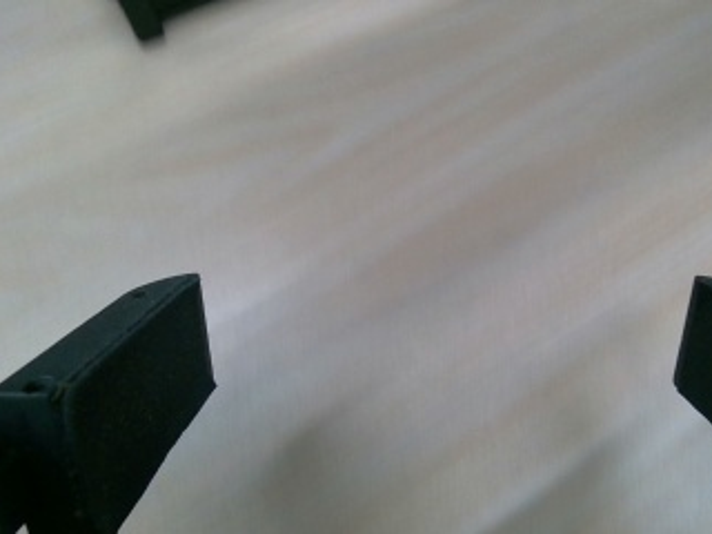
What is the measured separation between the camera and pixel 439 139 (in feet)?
0.52

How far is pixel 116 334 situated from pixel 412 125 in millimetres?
123

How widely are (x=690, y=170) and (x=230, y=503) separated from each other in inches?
6.36

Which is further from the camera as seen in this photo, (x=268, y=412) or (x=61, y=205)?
(x=61, y=205)

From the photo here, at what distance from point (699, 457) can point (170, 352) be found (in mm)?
116

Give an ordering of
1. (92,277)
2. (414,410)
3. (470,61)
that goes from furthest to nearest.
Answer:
(470,61) → (92,277) → (414,410)

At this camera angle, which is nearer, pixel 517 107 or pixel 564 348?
pixel 564 348

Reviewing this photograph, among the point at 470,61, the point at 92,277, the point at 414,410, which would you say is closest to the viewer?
the point at 414,410

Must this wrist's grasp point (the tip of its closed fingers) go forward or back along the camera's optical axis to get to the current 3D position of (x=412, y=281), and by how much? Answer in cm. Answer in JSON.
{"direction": "forward", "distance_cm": 2.3}

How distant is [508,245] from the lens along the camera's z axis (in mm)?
137

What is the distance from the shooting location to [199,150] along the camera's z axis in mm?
168

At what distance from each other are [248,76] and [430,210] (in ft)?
0.30

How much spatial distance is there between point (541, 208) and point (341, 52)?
0.10 m

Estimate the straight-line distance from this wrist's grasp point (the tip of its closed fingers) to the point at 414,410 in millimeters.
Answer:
29

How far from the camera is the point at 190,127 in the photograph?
0.17 meters

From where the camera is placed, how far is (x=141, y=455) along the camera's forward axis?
0.07 metres

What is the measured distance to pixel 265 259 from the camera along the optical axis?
14.5cm

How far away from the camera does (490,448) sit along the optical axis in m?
0.11

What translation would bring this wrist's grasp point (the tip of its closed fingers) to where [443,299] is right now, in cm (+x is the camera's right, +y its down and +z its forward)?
(0.5, 0.1, 2.0)

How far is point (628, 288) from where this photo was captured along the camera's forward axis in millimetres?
127

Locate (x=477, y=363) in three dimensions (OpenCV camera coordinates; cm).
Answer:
(3.1, 2.5, 12.2)

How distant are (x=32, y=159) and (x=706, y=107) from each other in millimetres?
231

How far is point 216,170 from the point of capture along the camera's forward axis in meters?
0.16

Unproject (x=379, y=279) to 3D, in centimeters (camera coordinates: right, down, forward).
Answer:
(0.7, 0.3, 13.7)

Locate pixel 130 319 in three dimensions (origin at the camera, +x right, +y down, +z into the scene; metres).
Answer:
(-0.032, 0.008, 0.072)

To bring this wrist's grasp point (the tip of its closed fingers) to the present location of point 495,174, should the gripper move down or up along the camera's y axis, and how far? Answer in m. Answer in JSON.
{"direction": "up", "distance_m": 0.037}

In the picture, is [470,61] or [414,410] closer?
[414,410]
